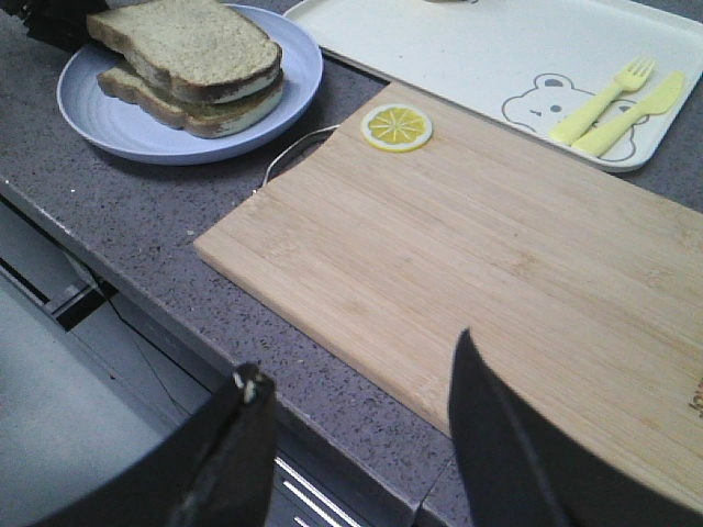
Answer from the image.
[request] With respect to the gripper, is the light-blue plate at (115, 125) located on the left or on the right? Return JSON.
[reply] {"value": "left"}
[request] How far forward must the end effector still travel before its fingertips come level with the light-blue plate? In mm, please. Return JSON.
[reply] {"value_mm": 374}
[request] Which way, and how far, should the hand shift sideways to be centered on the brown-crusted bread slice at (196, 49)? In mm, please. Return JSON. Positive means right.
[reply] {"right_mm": -129}
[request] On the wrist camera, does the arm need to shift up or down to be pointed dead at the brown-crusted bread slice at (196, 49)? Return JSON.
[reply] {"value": "up"}
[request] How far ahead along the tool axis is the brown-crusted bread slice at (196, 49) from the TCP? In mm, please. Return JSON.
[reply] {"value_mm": 371}
